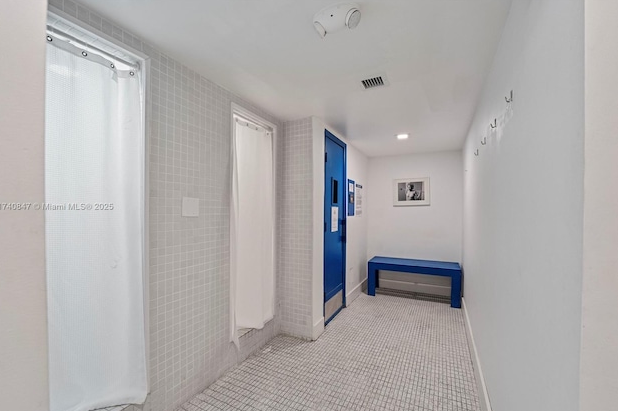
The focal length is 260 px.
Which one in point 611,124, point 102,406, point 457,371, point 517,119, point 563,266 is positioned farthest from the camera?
point 457,371

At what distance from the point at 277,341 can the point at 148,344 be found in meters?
1.43

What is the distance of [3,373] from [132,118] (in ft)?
4.35

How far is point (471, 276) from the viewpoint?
2753 millimetres

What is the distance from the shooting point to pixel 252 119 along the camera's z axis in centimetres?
246

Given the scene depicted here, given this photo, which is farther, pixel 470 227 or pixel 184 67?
pixel 470 227

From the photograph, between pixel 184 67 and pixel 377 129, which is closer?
pixel 184 67

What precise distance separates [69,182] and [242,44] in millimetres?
1162

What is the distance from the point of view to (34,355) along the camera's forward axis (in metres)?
0.55

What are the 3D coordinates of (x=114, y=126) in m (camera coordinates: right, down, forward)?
(-1.05, -0.43, 1.40)

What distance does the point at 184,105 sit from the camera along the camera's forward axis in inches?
70.6

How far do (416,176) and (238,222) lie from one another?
10.5 feet

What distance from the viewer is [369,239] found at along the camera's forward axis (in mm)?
4717

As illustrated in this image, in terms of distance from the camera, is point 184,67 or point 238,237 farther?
point 238,237

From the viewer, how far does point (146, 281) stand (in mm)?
1524

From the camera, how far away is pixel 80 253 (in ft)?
4.13

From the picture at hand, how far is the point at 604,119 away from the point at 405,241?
4.13 metres

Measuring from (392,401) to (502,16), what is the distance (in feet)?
7.78

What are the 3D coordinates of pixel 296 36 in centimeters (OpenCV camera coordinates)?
(-7, -94, 146)

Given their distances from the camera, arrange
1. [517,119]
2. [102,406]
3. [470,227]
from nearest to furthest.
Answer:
1. [517,119]
2. [102,406]
3. [470,227]

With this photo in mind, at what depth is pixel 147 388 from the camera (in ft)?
4.91

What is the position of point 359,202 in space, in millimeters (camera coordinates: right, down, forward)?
(820, -48, 4291)

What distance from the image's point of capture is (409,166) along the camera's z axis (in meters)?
4.45
